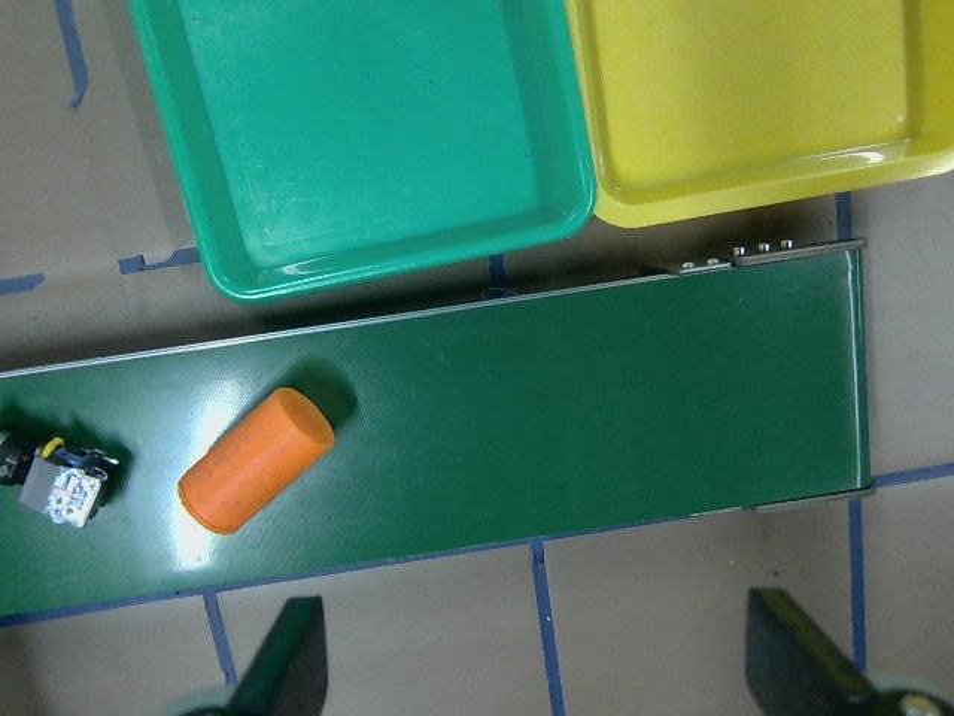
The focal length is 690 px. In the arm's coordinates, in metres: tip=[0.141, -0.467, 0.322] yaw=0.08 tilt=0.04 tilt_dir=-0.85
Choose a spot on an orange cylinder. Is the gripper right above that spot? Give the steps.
Orange cylinder: at (286, 433)
Spot straight below the gripper: (491, 395)
Offset right in the picture ≈ -0.115 m
Offset up in the picture ≈ -0.012 m
Picture right, in the arm's axes = (cos(yaw), sin(yaw)) = (cos(0.08), sin(0.08)) = (0.997, 0.080)
Picture up, in the arm's axes = (-sin(yaw), cos(yaw)) = (-0.080, 0.997)
Move = offset right × picture right + offset up × picture up = -0.115 × (0.997, 0.080) + (-0.012) × (-0.080, 0.997) = (-0.114, -0.021) m
Target = tip + move = (0.141, -0.467) + (-0.114, -0.021) = (0.027, -0.488) m
Length of the move = √((-0.114)² + (-0.021)²) = 0.116 m
Lined up (within 0.02 m)? 0.116 ≥ 0.02, so no
